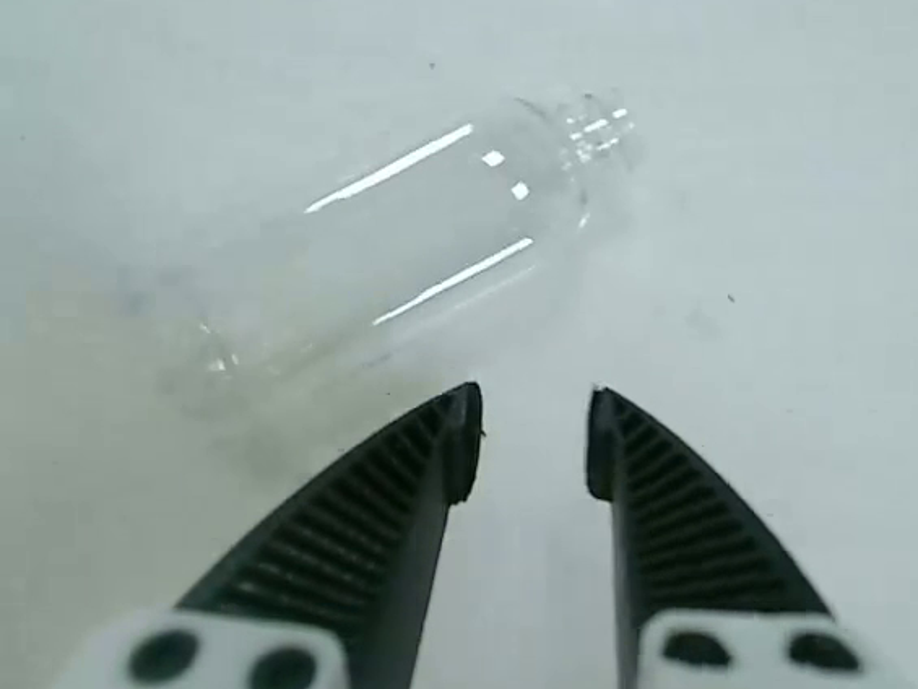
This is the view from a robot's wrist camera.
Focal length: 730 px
Prompt: The bottle width? I need it in centimeters. Round it.
Response: 4 centimeters.

Prompt: Longest visible extent of the bottle? I need it in centimeters. Round it.
Response: 13 centimeters.

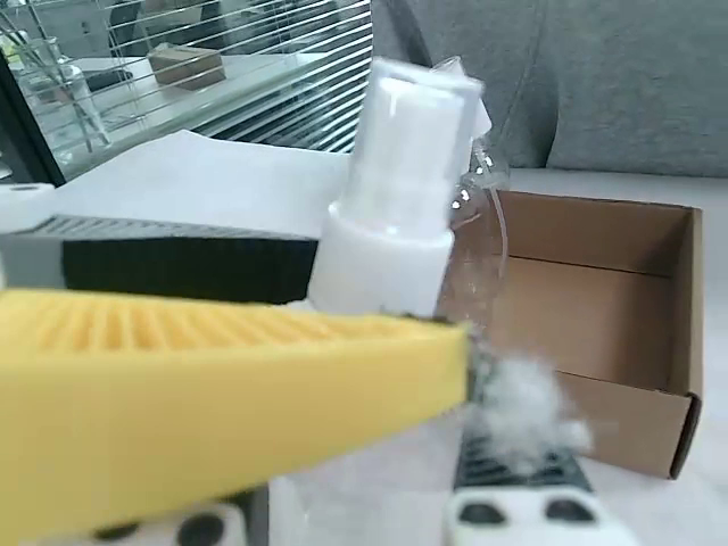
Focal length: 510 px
Prompt: The brown cardboard box located at (x=603, y=295) width? I need it in centimeters. Round it.
Response: 11 centimeters.

